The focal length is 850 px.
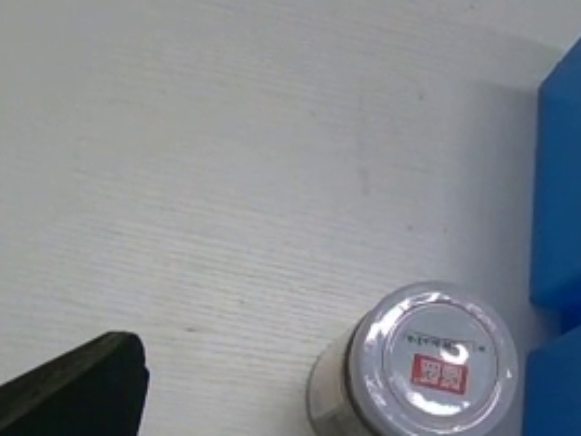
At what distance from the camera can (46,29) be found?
419 millimetres

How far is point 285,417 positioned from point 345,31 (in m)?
0.201

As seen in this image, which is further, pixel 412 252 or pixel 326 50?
pixel 326 50

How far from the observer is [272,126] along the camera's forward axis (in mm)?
421

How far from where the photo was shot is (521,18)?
471 mm

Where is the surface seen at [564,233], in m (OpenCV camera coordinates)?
(0.128, 0.007, 0.385)

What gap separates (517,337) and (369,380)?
142 mm

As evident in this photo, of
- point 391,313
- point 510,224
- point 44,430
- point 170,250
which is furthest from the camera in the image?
point 510,224

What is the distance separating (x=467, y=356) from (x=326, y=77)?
189 millimetres

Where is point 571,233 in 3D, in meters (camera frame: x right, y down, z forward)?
(0.128, 0.007, 0.376)

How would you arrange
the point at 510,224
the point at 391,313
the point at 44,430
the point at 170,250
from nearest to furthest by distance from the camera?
1. the point at 44,430
2. the point at 391,313
3. the point at 170,250
4. the point at 510,224

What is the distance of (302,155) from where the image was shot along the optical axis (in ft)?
1.375

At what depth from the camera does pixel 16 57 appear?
0.412 m

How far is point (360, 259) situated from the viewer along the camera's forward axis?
406 mm

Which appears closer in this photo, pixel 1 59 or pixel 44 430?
pixel 44 430

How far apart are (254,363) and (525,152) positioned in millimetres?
182

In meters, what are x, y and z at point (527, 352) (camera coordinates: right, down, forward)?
(0.116, 0.066, 0.404)

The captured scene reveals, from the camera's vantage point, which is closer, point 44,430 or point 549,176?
point 44,430

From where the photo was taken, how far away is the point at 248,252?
0.398 meters

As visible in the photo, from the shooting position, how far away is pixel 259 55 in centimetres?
43.4

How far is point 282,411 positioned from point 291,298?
5.2cm

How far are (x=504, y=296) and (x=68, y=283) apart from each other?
0.203 metres

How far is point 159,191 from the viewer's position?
0.401m
